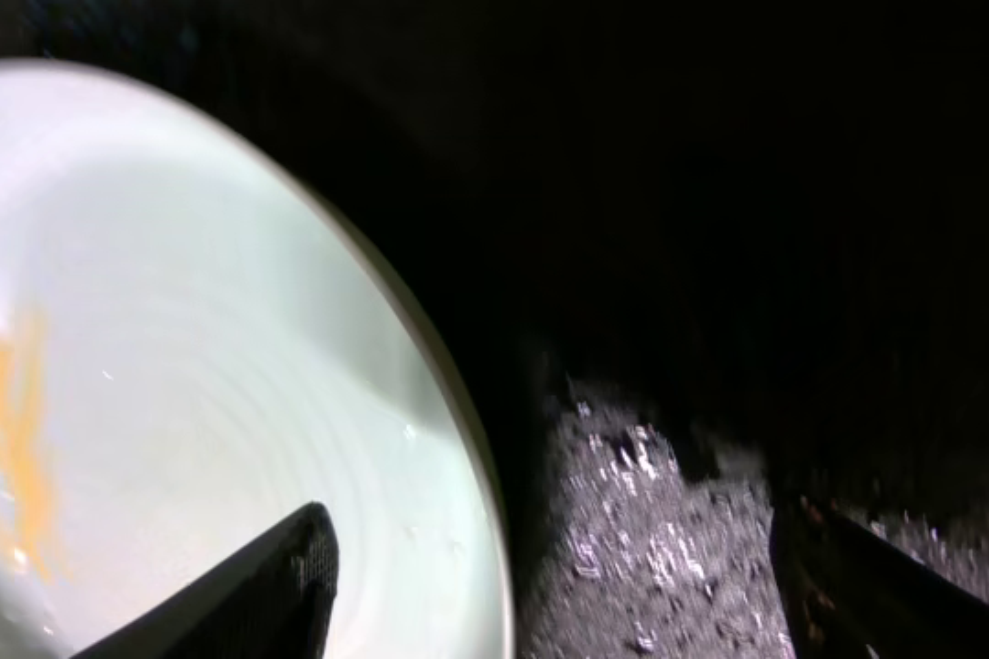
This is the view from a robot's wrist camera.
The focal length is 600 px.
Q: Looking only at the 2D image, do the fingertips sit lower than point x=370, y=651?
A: No.
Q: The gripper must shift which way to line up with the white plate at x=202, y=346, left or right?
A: Left.
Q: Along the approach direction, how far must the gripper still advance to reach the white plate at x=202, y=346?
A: 1.9 in.
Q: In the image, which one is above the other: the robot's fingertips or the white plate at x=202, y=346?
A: The white plate at x=202, y=346.
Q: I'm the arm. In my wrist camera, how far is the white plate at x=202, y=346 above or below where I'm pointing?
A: 0.4 in up.
